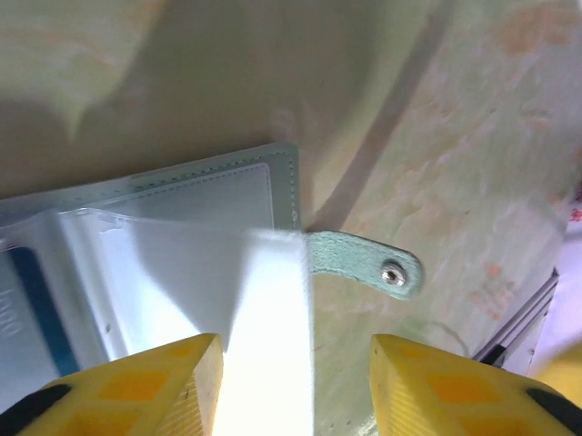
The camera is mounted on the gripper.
After a 74 millimetres push forward along its pointing axis, is the end effector still shy of the small strap at x=364, y=262?
A. Yes
B. No

B

Test item: indicate whether the small strap at x=364, y=262 is located left or right of the gripper.
A. right
B. left

A

